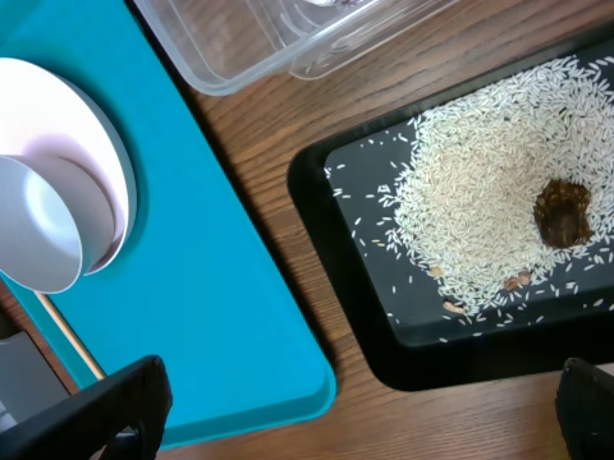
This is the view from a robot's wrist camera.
the round white plate at [24, 113] from fingertips, gripper axes: Left 28.8cm, up 1.5cm and forward 28.5cm.
fingertip-nearest of the teal tray at [189, 302], the small white cup at [36, 208]: The teal tray.
